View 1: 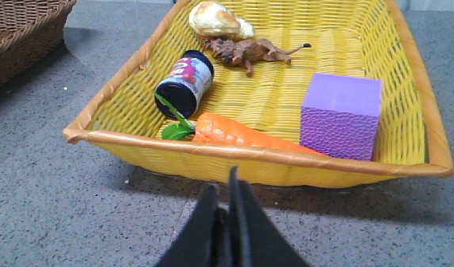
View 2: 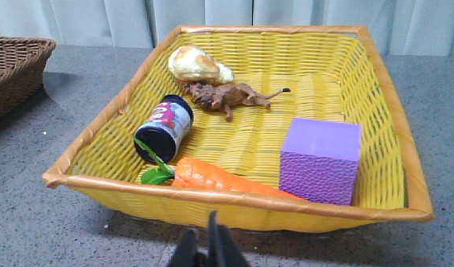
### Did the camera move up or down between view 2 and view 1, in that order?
down

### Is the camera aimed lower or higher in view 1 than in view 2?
lower

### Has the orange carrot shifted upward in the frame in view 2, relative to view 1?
no

